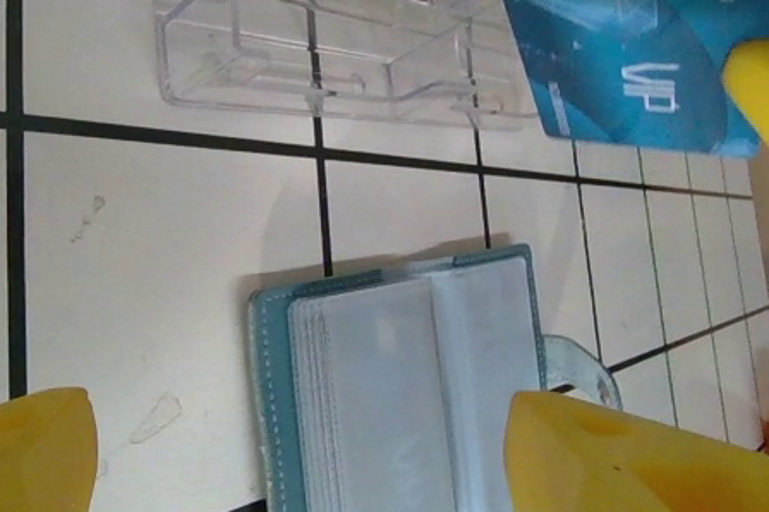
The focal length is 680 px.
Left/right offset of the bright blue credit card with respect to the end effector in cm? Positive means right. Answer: 7.3
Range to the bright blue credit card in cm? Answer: 14.8
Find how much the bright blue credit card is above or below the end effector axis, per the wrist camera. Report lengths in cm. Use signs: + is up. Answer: 3.7
